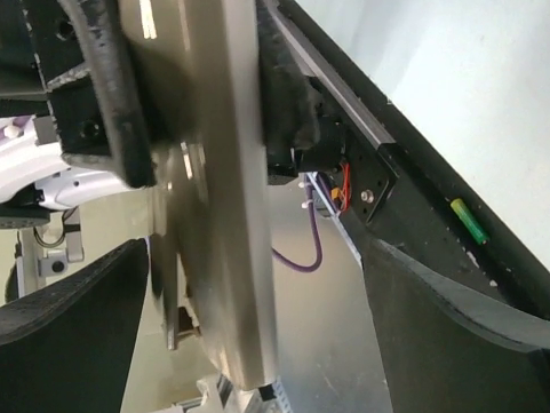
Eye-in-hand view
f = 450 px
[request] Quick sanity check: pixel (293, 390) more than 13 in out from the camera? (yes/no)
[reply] Yes.
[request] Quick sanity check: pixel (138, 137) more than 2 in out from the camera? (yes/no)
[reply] Yes.
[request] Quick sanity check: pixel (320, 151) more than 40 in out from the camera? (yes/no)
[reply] No.
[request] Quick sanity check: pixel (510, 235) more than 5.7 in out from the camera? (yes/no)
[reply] Yes.
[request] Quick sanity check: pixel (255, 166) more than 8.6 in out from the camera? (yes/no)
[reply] No.
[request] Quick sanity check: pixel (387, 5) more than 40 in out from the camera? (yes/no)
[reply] No.
